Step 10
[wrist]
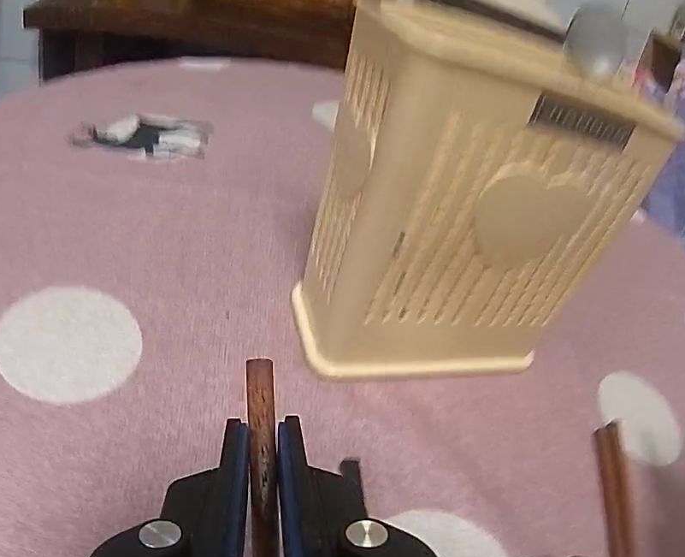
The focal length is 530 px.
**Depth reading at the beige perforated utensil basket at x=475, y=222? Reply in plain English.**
Its depth is about 19.3 centimetres.

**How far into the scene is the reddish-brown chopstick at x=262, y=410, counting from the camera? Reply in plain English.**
Roughly 12.3 centimetres.

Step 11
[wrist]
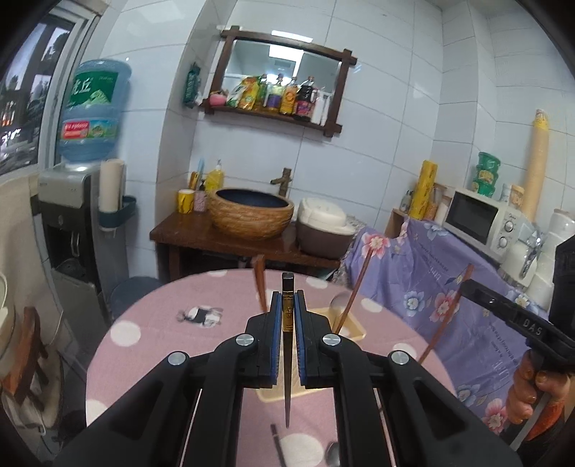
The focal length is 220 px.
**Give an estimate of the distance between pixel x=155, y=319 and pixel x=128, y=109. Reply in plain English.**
It comes to 81.1 centimetres.

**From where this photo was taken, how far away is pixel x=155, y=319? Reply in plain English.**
Roughly 39.1 centimetres.

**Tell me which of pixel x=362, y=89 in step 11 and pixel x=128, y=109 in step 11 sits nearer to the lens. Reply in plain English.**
Closer: pixel x=128, y=109 in step 11

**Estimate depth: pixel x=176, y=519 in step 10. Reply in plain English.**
Maybe 8.1 centimetres.

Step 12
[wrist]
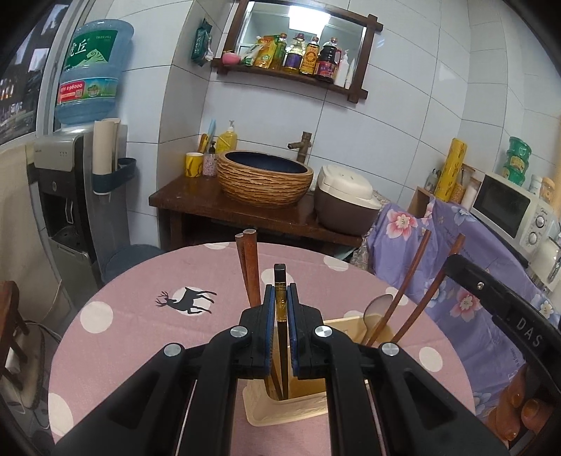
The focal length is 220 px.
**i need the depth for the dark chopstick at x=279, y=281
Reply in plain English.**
Depth: 12.4 centimetres.

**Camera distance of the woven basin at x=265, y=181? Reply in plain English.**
It's roughly 67.2 centimetres from the lens.

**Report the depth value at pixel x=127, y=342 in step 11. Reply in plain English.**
Roughly 30.8 centimetres from the viewpoint.

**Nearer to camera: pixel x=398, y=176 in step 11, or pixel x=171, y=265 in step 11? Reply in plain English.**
Closer: pixel x=171, y=265 in step 11

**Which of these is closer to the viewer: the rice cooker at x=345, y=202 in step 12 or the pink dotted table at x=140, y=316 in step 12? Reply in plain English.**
Pretty sure it's the pink dotted table.

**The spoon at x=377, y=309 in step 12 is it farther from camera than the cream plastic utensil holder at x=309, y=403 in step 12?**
Yes

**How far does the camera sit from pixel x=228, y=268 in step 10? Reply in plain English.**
27.7 centimetres, roughly.

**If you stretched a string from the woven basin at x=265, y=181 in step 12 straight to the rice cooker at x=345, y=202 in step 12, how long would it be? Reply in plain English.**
My estimate is 26.3 centimetres.

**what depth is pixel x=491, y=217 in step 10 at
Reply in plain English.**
About 19.2 centimetres from the camera.

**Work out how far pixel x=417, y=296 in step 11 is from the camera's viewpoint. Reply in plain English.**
The camera is 94.0 centimetres from pixel x=417, y=296 in step 11.

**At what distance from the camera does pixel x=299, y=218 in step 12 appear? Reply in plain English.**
Roughly 75.1 centimetres from the viewpoint.

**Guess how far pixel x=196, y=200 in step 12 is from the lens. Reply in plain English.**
Depth: 70.2 centimetres.

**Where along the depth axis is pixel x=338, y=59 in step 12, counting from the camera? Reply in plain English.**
Roughly 71.2 centimetres from the viewpoint.

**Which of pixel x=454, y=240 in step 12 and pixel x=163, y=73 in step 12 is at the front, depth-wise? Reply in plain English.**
Pixel x=163, y=73 in step 12 is the nearer one.

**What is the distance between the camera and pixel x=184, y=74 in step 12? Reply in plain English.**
The camera is 60.1 centimetres from pixel x=184, y=74 in step 12.

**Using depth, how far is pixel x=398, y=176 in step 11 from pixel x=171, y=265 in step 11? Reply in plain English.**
136.7 centimetres

